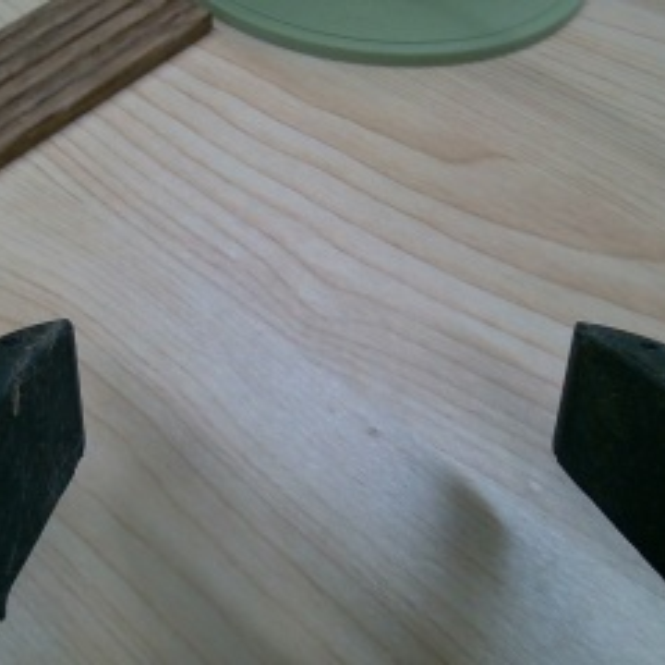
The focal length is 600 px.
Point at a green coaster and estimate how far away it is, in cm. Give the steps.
Location: (364, 31)
Edges: (247, 31), (552, 31)
Span in pixels = 552 - 247 = 305 px
Real span: about 9.7 cm
Depth = focal length * real span / span in pixels = 600 * 9.7 / 305 = 19.1 cm
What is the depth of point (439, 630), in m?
0.102
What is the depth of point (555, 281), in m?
0.141
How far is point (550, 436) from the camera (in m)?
0.121
